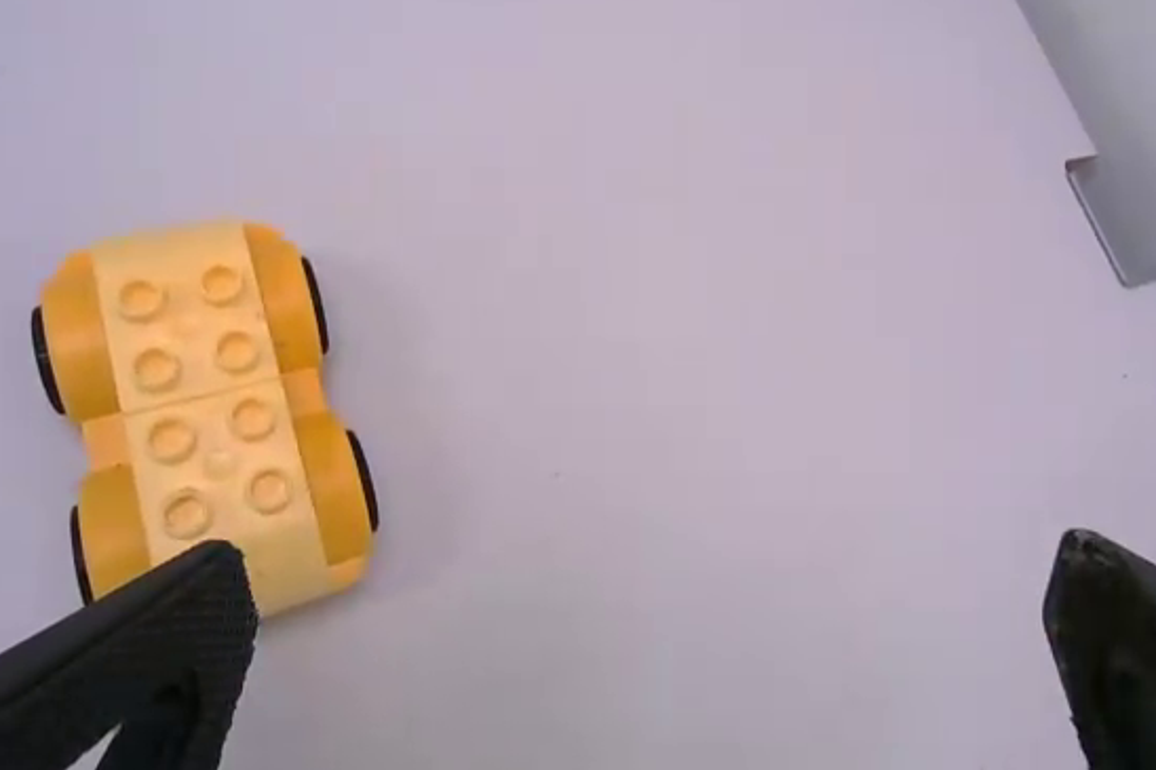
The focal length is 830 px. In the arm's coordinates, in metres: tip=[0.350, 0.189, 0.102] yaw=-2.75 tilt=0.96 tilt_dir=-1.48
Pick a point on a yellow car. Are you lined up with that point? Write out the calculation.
Yellow car: at (182, 338)
Going straight down, the gripper lands at: (444, 635)
Error right in the picture ≈ -0.069 m
Error up in the picture ≈ 0.056 m
Picture right, in the arm's axes = (cos(yaw), sin(yaw)) = (cos(-2.75), sin(-2.75)) = (-0.924, -0.382)
Picture up, in the arm's axes = (-sin(yaw), cos(yaw)) = (0.382, -0.924)
Move = error right · picture right + error up · picture up = -0.069 · (-0.924, -0.382) + 0.056 · (0.382, -0.924) = (0.085, -0.025) m
New position = tip + move = (0.350, 0.189) + (0.085, -0.025) = (0.435, 0.164) m
Length of the move = √(0.085² + (-0.025)²) = 0.089 m
Lined up (within 0.02 m)? 0.089 ≥ 0.02, so no
